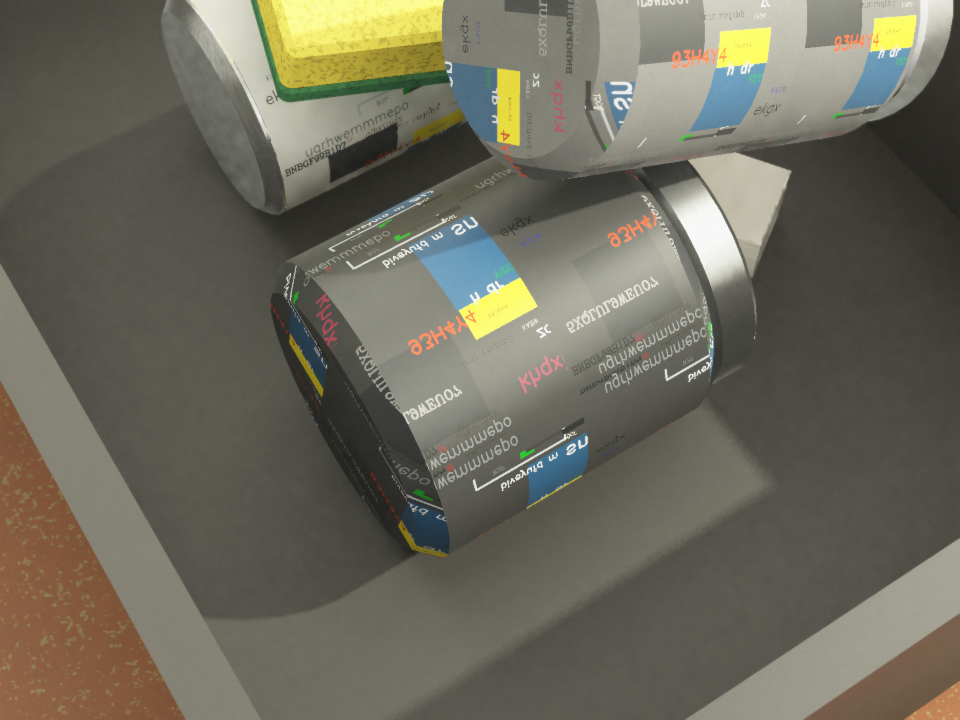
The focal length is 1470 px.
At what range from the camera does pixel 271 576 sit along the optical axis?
1.367 feet

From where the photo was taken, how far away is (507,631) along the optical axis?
1.342ft

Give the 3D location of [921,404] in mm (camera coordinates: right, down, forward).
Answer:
(134, 14, 446)

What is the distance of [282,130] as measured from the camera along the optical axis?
0.427 m

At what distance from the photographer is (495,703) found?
39.9 centimetres

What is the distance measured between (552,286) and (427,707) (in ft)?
0.400

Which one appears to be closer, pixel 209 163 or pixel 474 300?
pixel 474 300

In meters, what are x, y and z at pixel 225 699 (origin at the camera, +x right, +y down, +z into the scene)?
(-0.049, 0.065, 0.280)

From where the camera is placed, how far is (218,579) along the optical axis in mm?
416

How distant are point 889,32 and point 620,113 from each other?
0.292 ft

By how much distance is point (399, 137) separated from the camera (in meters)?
0.454

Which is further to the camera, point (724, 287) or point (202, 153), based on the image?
point (202, 153)

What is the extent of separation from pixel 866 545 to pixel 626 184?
13.2cm

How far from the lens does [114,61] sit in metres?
0.513

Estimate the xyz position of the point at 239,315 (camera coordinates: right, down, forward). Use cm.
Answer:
(-7.6, -1.4, 46.0)

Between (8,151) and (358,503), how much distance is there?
17.8cm

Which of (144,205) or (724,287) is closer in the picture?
(724,287)

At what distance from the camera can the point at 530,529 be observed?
425 millimetres

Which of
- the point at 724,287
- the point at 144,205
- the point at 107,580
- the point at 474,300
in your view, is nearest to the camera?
the point at 474,300

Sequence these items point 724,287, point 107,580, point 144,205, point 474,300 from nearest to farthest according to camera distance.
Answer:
point 474,300 → point 724,287 → point 107,580 → point 144,205

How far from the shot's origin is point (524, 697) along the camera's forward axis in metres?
0.400

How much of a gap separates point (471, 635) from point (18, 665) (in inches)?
4.95
